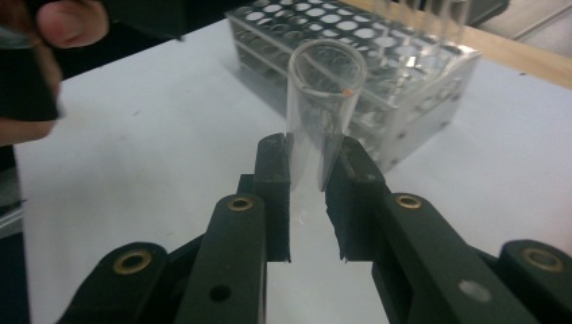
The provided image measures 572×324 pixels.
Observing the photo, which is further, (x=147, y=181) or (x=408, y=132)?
(x=147, y=181)

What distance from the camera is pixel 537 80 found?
0.310 metres

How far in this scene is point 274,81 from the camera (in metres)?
0.332

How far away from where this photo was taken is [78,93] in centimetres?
38.6

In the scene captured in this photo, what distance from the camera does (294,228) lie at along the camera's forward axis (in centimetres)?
22.8

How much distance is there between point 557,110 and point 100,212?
43.5 centimetres

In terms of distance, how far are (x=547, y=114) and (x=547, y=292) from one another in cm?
31.1

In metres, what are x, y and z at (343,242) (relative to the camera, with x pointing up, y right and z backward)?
(-0.023, 0.017, -0.084)

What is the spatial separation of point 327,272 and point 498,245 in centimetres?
12.2

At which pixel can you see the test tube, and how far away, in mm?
(324, 101), 65 mm

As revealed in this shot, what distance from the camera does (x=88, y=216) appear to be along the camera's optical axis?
0.255 metres

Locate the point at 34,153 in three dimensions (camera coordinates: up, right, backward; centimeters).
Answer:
(0.9, -27.4, -31.8)

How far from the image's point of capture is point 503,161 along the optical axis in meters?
0.249

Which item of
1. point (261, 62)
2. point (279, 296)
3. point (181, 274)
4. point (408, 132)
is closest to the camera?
point (181, 274)

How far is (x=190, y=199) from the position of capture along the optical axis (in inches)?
10.10

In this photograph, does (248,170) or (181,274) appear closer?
(181,274)

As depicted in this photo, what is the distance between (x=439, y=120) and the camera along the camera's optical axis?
0.260 meters

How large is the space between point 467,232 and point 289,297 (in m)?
0.136
